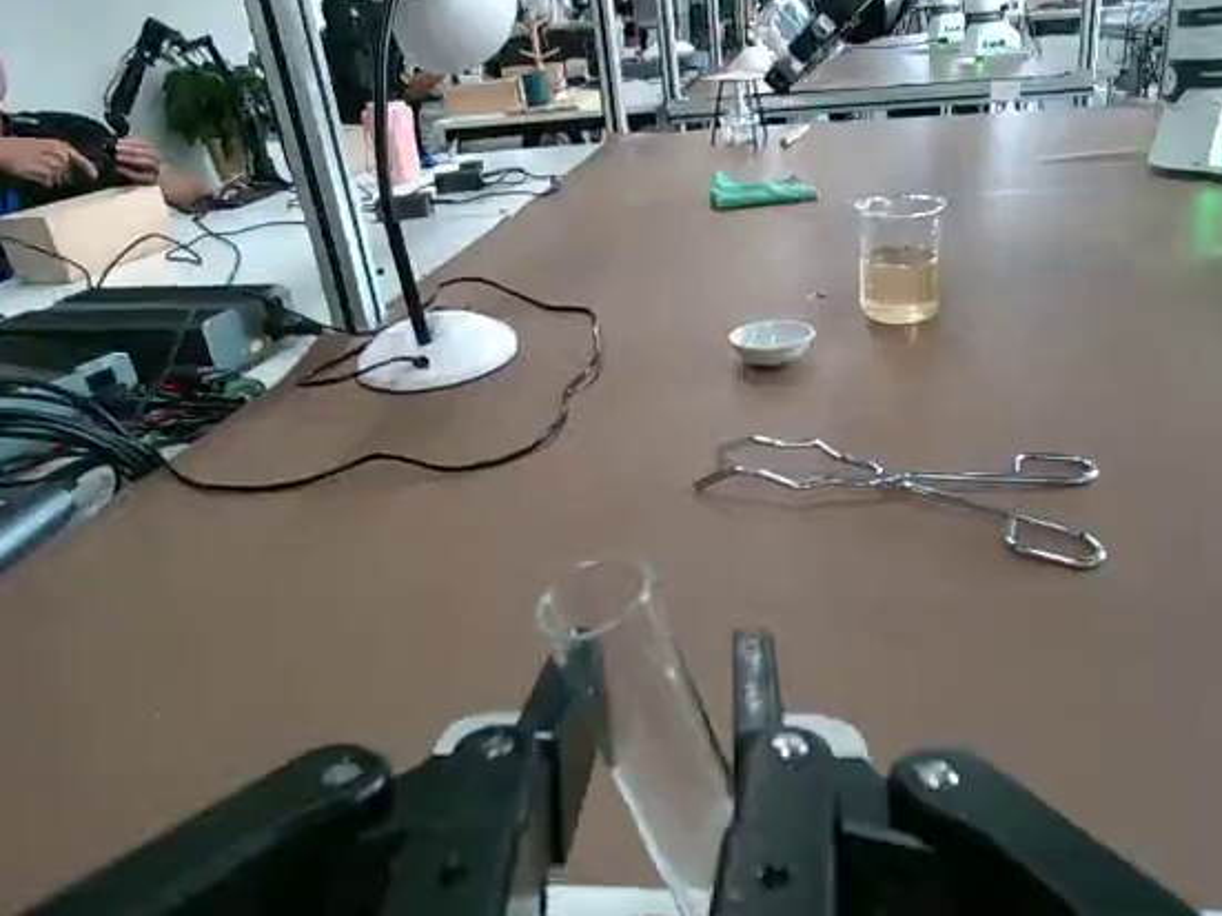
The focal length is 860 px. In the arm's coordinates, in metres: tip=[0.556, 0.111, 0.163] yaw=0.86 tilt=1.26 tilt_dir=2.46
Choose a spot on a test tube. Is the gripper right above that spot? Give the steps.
Test tube: pixel (633, 706)
Going straight down, the gripper lands at: (668, 675)
Error right in the picture ~ -0.004 m
Error up in the picture ~ -0.019 m
Picture right, in the arm's axes = (cos(yaw), sin(yaw)) = (cos(0.86), sin(0.86)) = (0.652, 0.758)
Picture up, in the arm's axes = (-sin(yaw), cos(yaw)) = (-0.758, 0.652)
Move = error right * picture right + error up * picture up = -0.004 * (0.652, 0.758) + (-0.019) * (-0.758, 0.652) = (0.012, -0.015) m
Goal = tip + move = (0.556, 0.111) + (0.012, -0.015) = (0.568, 0.096) m
Distance to move = sqrt(0.012**2 + (-0.015)**2) = 0.019 m
Lined up (within 0.02 m)? 0.019 < 0.02, so yes
